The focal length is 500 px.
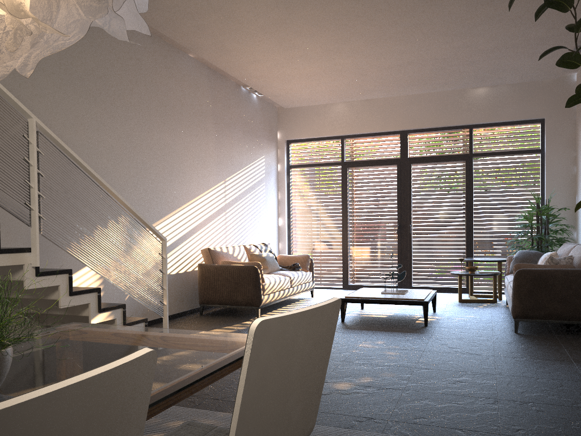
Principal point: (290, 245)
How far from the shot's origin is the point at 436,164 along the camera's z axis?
352 inches

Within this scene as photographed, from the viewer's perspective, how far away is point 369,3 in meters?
5.12

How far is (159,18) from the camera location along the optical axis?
541cm

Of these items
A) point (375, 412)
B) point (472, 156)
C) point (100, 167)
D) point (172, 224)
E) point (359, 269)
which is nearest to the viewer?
point (375, 412)

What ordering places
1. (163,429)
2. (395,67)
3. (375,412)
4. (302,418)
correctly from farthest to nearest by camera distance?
(395,67) > (375,412) > (163,429) > (302,418)

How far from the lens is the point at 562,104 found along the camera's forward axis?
8.05 m

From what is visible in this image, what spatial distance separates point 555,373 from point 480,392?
0.85 m

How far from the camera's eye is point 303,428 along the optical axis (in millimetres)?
1379

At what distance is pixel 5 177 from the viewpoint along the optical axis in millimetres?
3175

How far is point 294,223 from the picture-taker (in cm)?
995

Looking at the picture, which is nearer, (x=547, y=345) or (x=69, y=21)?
(x=69, y=21)

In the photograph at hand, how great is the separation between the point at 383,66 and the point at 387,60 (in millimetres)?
257

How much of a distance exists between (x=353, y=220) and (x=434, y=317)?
3.51 m

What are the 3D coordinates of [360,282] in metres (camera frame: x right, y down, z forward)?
(1.32, 0.70, 9.51)

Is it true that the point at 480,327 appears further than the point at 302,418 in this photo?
Yes

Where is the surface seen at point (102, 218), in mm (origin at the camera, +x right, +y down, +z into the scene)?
(-1486, -212, 3980)

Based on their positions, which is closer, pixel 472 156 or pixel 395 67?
pixel 395 67

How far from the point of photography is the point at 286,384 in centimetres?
122

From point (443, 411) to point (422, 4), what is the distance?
4.08 m

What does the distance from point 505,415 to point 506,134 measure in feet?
22.0

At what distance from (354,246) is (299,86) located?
10.4ft

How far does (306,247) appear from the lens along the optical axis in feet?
32.4

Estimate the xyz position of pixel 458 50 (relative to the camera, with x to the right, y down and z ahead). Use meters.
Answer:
(2.17, -2.52, 6.48)
